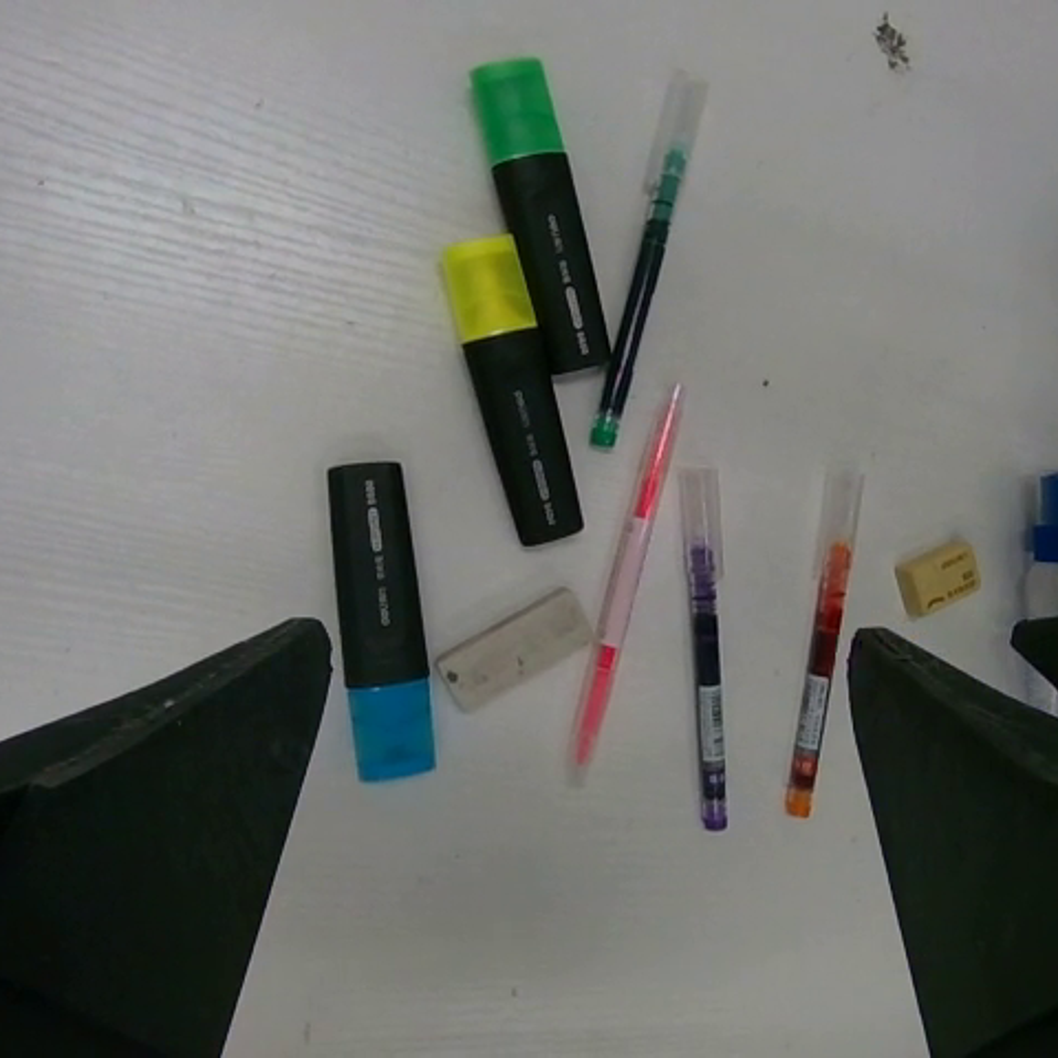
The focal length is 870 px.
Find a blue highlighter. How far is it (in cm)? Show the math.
Pixel: (375, 574)
Opposite edges: (358, 463), (400, 776)
Size in pixels = sqrt((400 - 358)^2 + (776 - 463)^2) = 316 px
Real size: about 10.4 cm
Distance from the camera = focal length * real size / size in pixels = 870 * 10.4 / 316 = 28.6 cm
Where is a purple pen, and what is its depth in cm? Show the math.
Pixel: (699, 490)
Opposite edges: (697, 467), (721, 830)
Size in pixels = sqrt((721 - 697)^2 + (830 - 467)^2) = 364 px
Real size: about 14.1 cm
Distance from the camera = focal length * real size / size in pixels = 870 * 14.1 / 364 = 33.7 cm
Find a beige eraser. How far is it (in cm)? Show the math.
Pixel: (944, 574)
Opposite edges: (901, 594), (976, 561)
Size in pixels = sqrt((976 - 901)^2 + (594 - 561)^2) = 82 px
Real size: about 3.6 cm
Distance from the camera = focal length * real size / size in pixels = 870 * 3.6 / 82 = 38.2 cm
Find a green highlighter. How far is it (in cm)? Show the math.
Pixel: (532, 177)
Opposite edges: (504, 62), (580, 368)
Size in pixels = sqrt((580 - 504)^2 + (368 - 62)^2) = 315 px
Real size: about 10.3 cm
Distance from the camera = focal length * real size / size in pixels = 870 * 10.3 / 315 = 28.4 cm
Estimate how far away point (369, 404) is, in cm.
28.8
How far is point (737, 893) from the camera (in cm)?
34.5
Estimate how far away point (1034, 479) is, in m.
0.387
